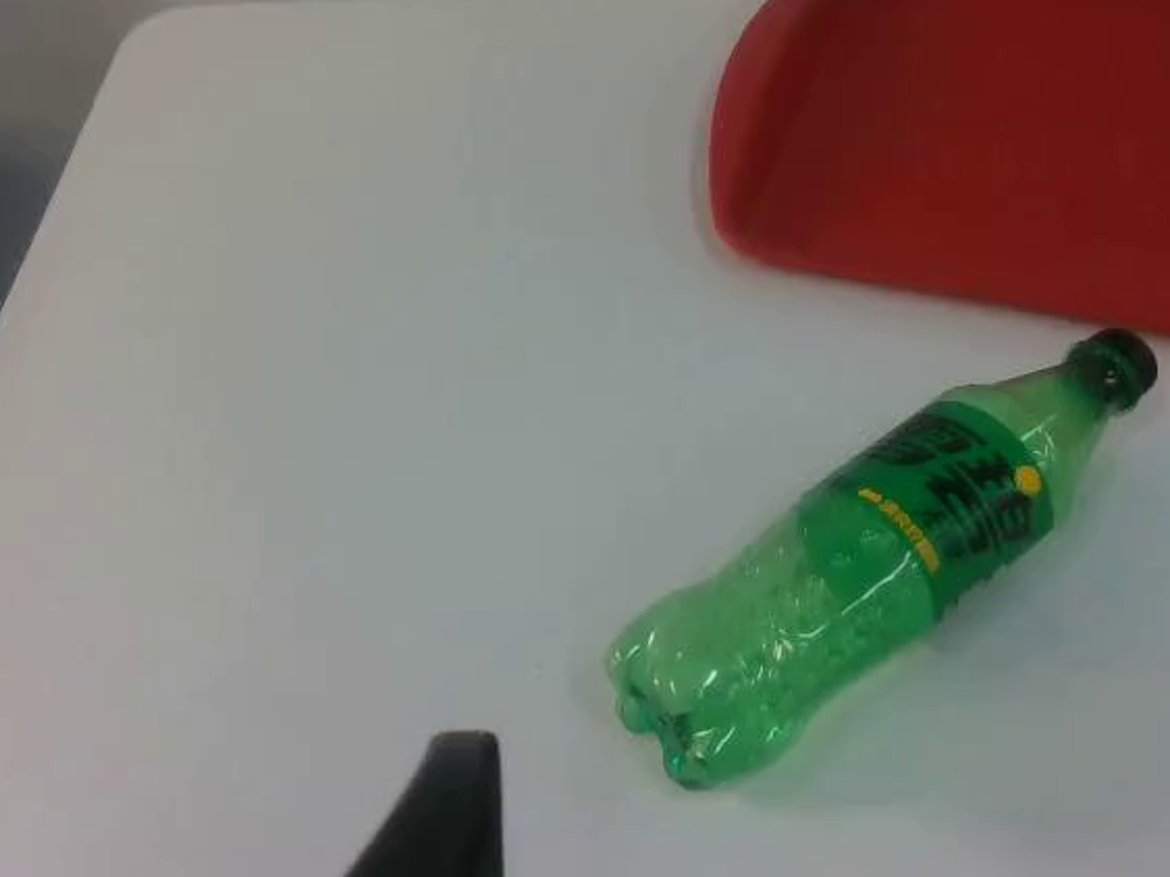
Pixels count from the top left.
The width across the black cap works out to 0.028m.
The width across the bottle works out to 0.056m.
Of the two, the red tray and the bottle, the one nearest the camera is the bottle.
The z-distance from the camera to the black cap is 0.470m.
